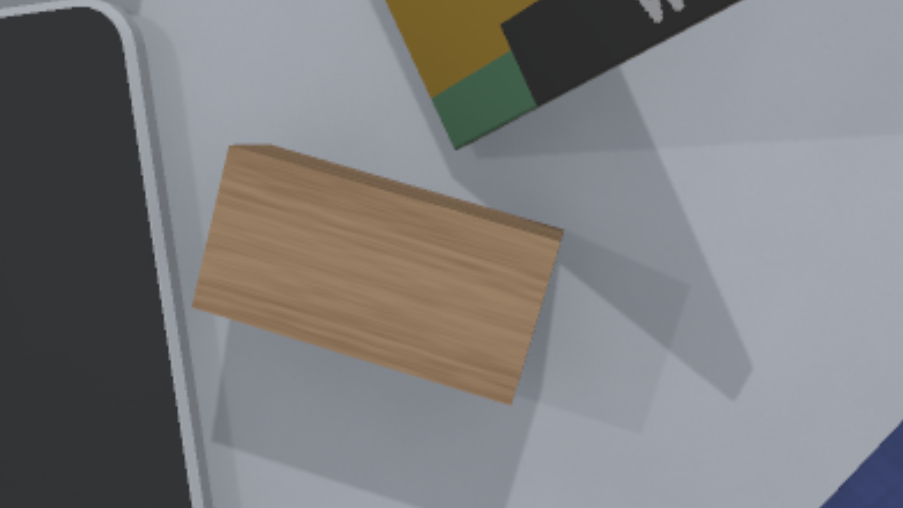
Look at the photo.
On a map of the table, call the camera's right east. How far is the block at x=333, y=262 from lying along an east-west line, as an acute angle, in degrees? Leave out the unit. 16
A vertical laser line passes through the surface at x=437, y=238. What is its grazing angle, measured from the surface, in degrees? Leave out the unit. 90
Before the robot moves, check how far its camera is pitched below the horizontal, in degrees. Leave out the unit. 80
